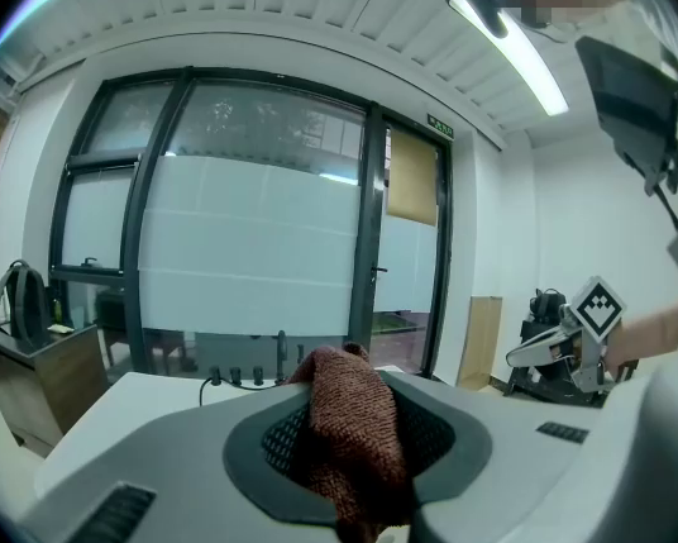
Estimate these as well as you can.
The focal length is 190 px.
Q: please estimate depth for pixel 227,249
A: 117.1 cm.
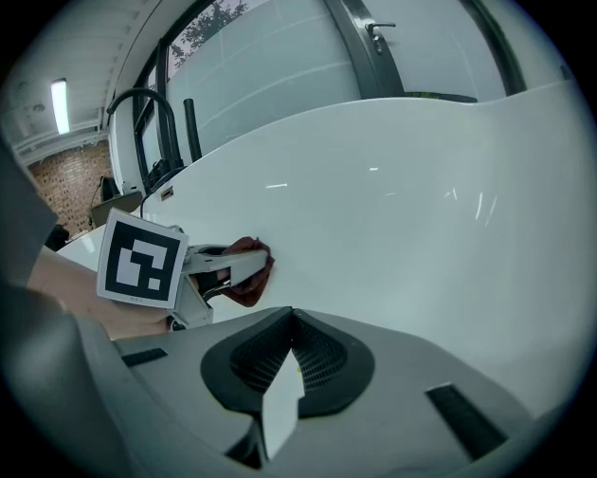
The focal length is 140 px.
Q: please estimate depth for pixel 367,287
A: 18.7 cm.
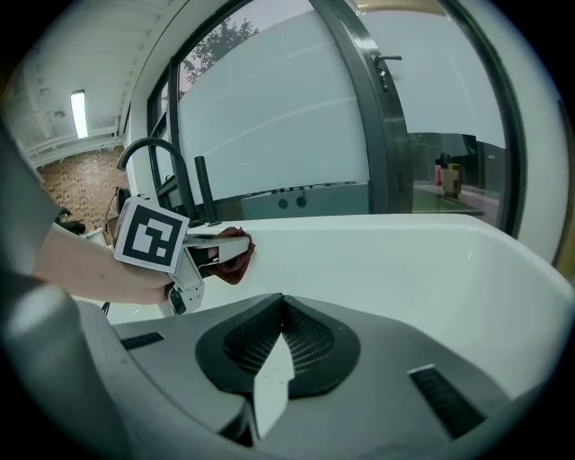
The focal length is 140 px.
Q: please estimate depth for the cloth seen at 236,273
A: 23.1 cm.
